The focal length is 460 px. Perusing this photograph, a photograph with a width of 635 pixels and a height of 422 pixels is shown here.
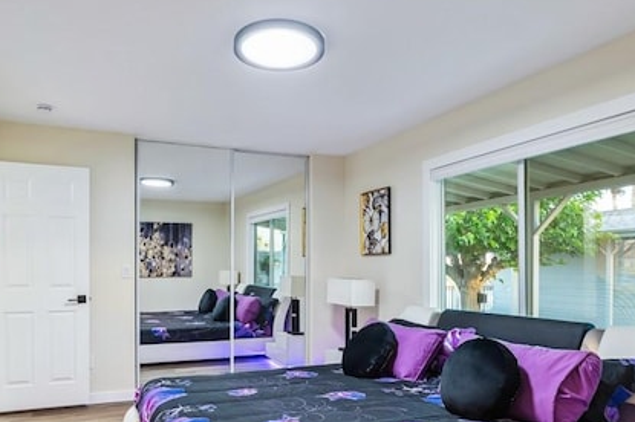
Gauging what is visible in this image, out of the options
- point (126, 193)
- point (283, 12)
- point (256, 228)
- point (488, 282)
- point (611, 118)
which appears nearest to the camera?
point (283, 12)

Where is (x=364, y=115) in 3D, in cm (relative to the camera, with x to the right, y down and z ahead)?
(36, -76, 391)

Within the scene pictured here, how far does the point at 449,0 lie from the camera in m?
2.30

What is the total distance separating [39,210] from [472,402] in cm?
361

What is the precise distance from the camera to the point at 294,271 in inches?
200

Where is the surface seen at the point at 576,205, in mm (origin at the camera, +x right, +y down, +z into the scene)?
(1589, -17, 3091)

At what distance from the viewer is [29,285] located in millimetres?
3692

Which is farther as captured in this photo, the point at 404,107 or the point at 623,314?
the point at 404,107

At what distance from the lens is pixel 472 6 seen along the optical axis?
236 centimetres

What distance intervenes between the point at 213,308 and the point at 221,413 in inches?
105

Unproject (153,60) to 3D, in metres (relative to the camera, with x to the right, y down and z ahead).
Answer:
(-0.98, -0.89, 2.77)

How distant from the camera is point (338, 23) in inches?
96.7

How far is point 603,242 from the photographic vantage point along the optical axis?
290cm

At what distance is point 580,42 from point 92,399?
4451mm

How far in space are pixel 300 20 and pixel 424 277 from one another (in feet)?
7.86

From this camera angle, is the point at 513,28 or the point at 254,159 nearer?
the point at 513,28

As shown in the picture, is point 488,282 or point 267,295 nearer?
point 488,282

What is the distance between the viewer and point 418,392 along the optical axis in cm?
271

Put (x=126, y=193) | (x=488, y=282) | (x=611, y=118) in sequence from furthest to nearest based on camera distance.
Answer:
(x=126, y=193)
(x=488, y=282)
(x=611, y=118)

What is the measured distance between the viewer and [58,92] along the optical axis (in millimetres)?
3193

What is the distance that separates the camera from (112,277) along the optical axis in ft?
13.5

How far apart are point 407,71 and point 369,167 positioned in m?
1.91

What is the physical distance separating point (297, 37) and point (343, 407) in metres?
1.93
